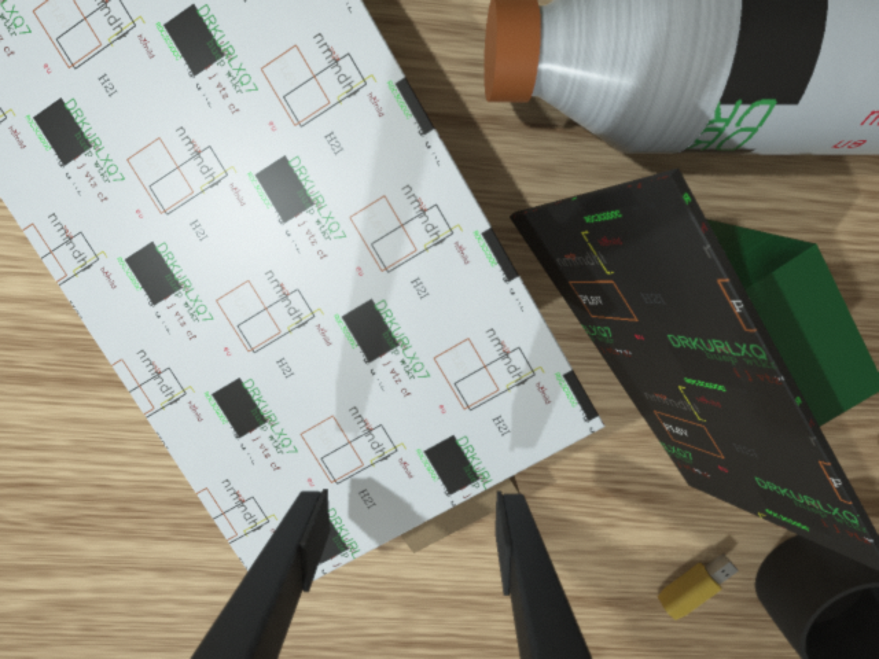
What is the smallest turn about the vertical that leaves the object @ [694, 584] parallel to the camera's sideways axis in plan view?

44 deg

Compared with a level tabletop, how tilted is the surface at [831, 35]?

1 deg

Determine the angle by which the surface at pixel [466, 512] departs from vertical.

90 deg

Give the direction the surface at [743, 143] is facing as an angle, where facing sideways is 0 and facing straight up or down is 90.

24 deg

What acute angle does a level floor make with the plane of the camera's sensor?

18 deg

